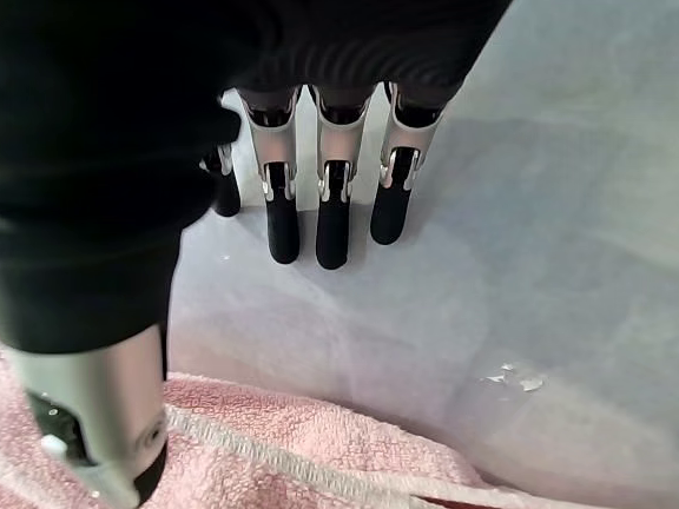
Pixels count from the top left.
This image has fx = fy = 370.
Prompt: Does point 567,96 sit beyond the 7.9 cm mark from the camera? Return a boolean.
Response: True

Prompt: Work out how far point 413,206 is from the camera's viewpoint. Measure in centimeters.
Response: 20 cm

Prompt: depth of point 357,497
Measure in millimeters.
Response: 150 mm

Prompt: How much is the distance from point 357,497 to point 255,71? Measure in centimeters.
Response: 16 cm

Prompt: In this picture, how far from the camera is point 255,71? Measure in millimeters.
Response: 73 mm

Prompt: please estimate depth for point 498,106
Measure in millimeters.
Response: 186 mm

